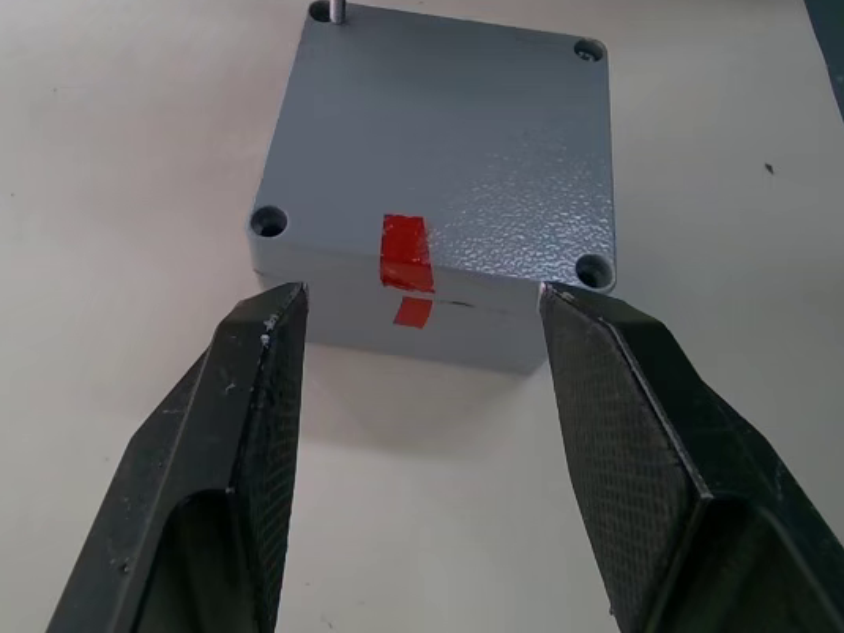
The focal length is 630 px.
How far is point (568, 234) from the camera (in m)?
0.128
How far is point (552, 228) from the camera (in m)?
0.128
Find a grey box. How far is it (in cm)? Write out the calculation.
Location: (467, 127)
Opposite edges: (267, 163), (612, 213)
Size in the image = √((612 − 267)² + (213 − 163)²) = 349 px
Actual size ≈ 7.3 cm
Depth = focal length × actual size ÷ size in the image = 630 × 7.3 ÷ 349 = 13.2 cm
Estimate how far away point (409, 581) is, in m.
0.143
